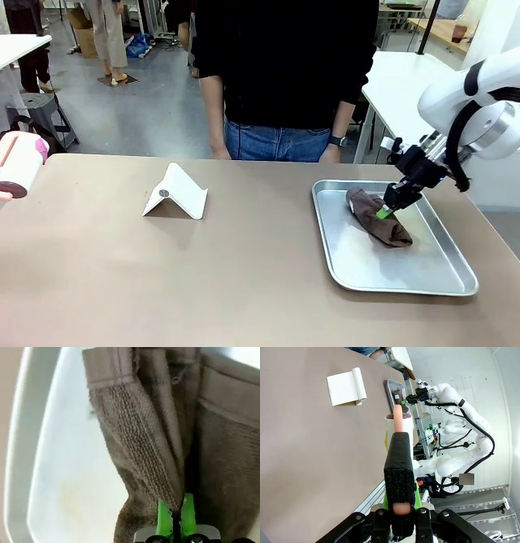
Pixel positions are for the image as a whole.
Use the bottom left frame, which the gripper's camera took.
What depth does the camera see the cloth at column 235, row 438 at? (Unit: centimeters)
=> Roughly 13.0 centimetres from the viewpoint.
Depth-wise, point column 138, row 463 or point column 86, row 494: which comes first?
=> That's point column 138, row 463.
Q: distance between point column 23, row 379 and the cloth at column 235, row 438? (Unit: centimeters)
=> I get 16.7 centimetres.
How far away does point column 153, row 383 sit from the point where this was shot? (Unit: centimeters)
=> 11.9 centimetres from the camera.
